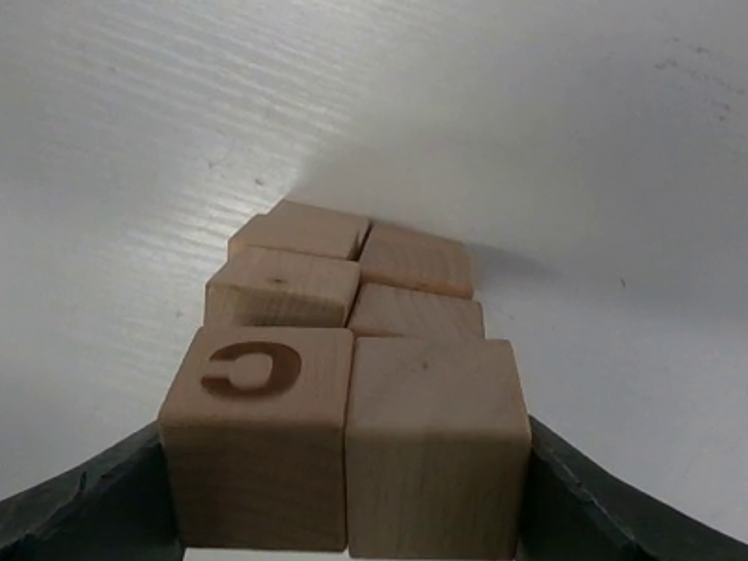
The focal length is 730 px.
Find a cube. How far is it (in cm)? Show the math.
Position in the image: (401, 258)
Edge pixels: (363, 251), (470, 268)
Span in pixels = √((470 - 363)² + (268 - 251)²) = 108 px
Actual span ≈ 2.8 cm
Distance = focal length · actual span / span in pixels = 730 · 2.8 / 108 = 18.9 cm
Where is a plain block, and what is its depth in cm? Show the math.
Position in the image: (269, 287)
Edge pixels: (208, 286), (355, 289)
Span in pixels = √((355 - 208)² + (289 - 286)²) = 147 px
Actual span ≈ 3.1 cm
Distance = focal length · actual span / span in pixels = 730 · 3.1 / 147 = 15.4 cm
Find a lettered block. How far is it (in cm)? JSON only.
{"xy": [252, 416], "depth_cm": 11.9}
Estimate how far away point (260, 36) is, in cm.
21.7
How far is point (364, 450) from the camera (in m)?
0.119
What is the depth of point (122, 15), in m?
0.218
